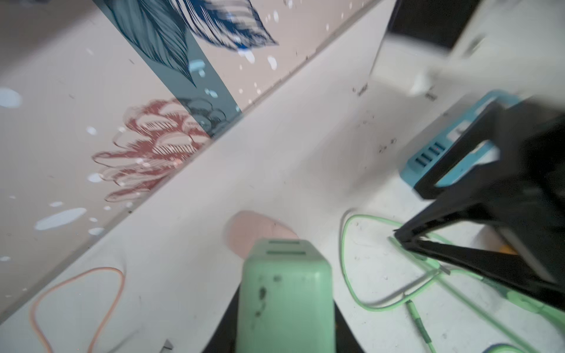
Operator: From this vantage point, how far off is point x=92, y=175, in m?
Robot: 0.34m
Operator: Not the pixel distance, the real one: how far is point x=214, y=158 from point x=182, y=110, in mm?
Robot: 103mm
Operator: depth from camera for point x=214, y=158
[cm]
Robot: 38cm
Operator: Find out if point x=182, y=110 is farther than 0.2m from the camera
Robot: Yes
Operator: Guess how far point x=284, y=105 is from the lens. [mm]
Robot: 391mm
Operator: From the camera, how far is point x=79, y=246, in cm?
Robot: 39cm
